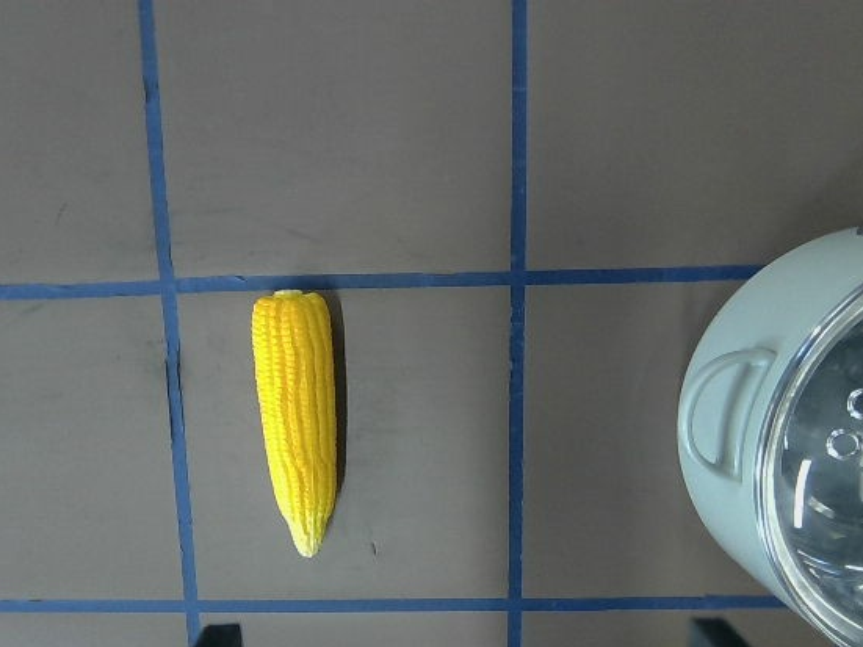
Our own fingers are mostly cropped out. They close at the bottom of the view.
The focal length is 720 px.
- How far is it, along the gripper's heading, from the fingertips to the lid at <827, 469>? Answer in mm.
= 292
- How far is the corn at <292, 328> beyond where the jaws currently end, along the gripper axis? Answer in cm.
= 30.3
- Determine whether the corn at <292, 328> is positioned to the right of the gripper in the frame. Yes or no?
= No.
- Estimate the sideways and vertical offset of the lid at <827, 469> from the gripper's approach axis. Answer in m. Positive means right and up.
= +0.255, -0.031
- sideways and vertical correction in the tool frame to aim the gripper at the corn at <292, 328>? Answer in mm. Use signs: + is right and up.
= -82, +58
